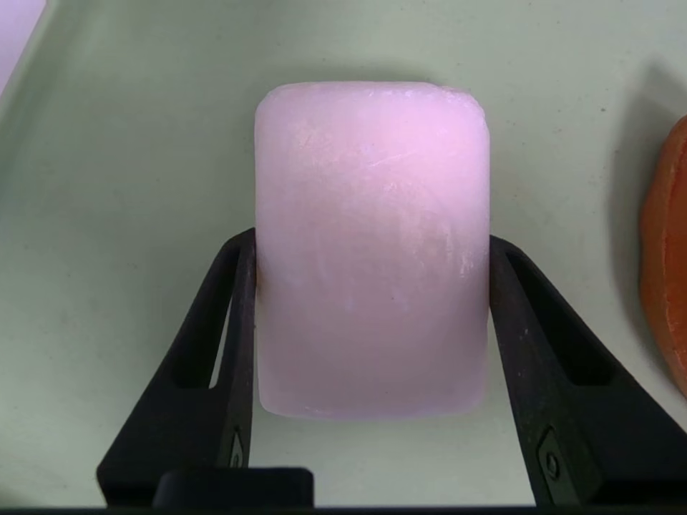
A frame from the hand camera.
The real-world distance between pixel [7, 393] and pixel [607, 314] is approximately 190 mm.
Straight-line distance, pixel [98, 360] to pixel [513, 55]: 159 mm.
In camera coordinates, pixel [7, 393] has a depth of 137 mm.
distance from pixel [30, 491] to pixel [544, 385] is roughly 152 mm
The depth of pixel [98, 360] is 139 mm.
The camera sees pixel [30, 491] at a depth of 139 mm.
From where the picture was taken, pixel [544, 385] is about 89 mm away.
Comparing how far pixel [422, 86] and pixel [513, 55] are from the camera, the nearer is pixel [422, 86].
